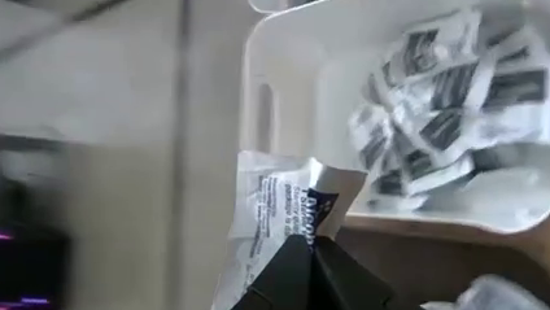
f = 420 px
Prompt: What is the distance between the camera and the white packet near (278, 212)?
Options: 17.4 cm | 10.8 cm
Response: 10.8 cm

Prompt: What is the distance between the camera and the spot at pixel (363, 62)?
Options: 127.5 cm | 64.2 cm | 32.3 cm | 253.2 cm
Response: 32.3 cm

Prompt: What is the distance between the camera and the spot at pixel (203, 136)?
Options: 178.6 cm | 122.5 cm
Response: 178.6 cm

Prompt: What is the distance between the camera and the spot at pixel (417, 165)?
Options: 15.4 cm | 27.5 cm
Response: 27.5 cm

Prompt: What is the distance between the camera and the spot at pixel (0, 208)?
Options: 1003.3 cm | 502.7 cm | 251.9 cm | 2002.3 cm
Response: 251.9 cm

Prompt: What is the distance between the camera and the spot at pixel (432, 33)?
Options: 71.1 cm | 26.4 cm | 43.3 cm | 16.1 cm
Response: 26.4 cm

